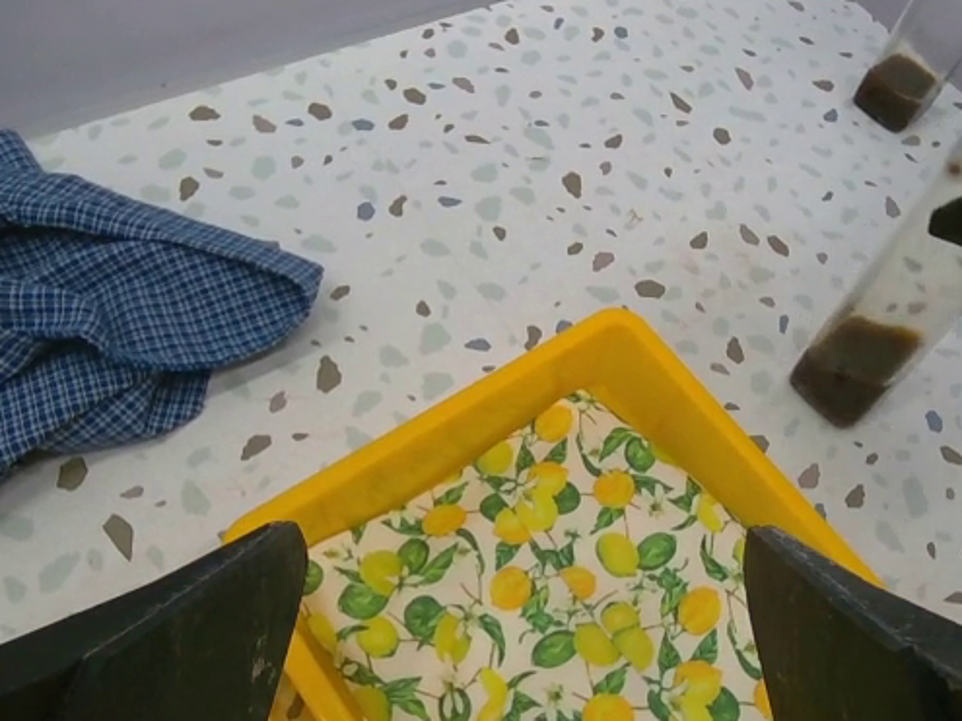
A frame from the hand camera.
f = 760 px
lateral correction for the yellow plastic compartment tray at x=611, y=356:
right
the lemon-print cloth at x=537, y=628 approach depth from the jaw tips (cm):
9.0
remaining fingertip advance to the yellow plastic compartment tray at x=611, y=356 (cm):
23.3
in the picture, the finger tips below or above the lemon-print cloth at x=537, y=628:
above
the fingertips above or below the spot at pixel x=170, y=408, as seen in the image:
below
